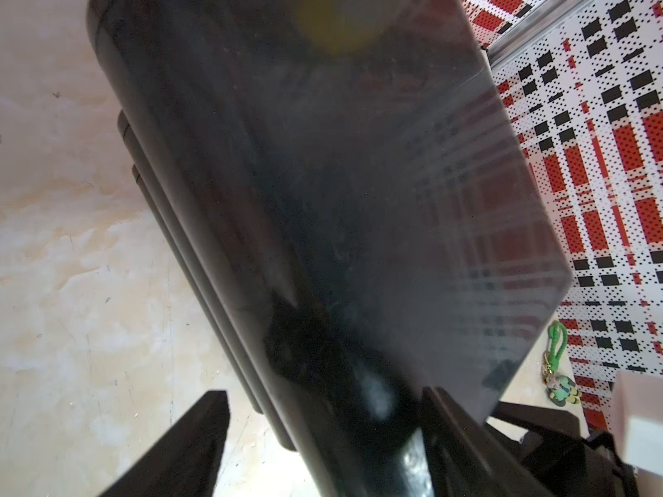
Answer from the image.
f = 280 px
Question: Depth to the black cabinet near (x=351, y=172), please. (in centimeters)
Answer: Roughly 11.0 cm from the viewpoint.

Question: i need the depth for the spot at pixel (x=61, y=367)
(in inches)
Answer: Approximately 7.2 in.

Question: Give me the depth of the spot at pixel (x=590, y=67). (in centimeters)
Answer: Around 49.0 cm.

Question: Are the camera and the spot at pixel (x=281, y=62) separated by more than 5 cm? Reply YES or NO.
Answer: YES

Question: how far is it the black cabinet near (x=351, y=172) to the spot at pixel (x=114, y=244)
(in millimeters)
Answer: About 203 mm, straight-line.

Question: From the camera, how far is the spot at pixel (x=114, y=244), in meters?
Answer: Roughly 0.209 m.

